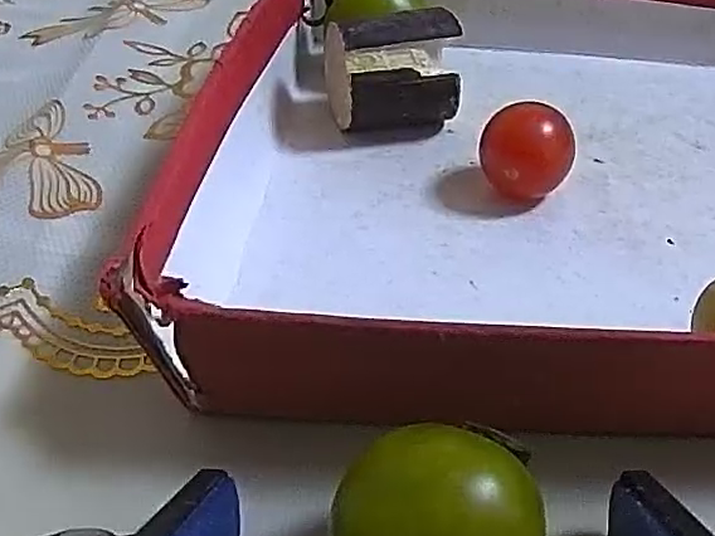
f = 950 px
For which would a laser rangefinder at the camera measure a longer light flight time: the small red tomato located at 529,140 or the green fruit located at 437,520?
the small red tomato
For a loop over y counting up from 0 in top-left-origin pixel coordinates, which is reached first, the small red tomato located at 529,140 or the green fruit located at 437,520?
the small red tomato
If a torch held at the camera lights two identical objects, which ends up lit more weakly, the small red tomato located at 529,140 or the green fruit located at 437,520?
the small red tomato
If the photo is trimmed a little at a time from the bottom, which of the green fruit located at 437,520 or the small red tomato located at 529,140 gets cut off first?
the green fruit
